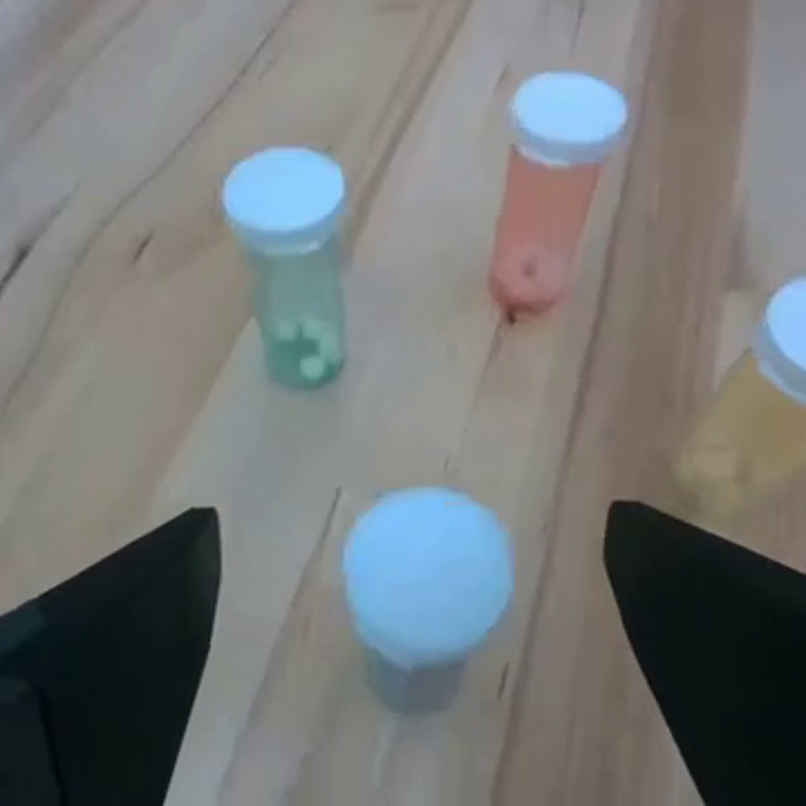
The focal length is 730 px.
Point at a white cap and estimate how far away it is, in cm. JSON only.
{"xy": [428, 545], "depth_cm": 11.1}
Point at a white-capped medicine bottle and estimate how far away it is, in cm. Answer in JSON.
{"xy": [283, 191], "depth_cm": 15.5}
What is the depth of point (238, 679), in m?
0.162
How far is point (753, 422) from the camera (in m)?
0.148
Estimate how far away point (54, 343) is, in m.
0.214
